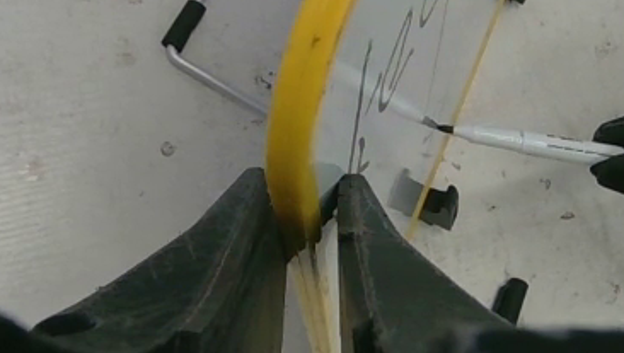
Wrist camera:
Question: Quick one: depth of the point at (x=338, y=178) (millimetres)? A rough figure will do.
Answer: 136

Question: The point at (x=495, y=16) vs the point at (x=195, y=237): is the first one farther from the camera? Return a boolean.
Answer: True

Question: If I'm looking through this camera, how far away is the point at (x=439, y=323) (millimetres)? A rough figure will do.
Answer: 77

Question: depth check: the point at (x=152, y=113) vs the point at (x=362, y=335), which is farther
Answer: point at (x=152, y=113)

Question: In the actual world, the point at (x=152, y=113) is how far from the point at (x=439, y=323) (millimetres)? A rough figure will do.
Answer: 286

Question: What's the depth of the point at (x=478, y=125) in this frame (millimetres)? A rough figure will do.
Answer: 427

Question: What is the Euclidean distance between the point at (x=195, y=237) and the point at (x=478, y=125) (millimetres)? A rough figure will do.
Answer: 343

